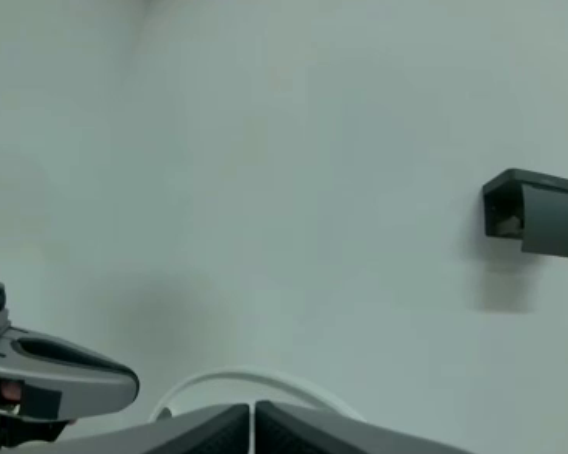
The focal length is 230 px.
What is the distance between the camera and the white wall at (290, 124) in cm?
Somewhere near 53.4 cm.
Is the spot at pixel (180, 257) more than 30 cm from where the picture was taken?
yes
For this image, determine the depth of the spot at pixel (460, 205). Measure in cm.
That's 41.7 cm.
Determine whether the spot at pixel (452, 374) or the spot at pixel (366, 93) is closer to the camera.
The spot at pixel (452, 374) sits closer.
Guess how far the spot at pixel (336, 375) is from the lens. Measure in cm.
It's 41.5 cm away.
Depth of the spot at pixel (174, 354) from the viewer in cm?
52.3 cm, roughly.
Depth reading at the spot at pixel (183, 132) in cm?
Roughly 61.8 cm.
Next, the distance between the white wall at (290, 124) and the spot at pixel (174, 354). Measure in cm.
Just about 65.1 cm.
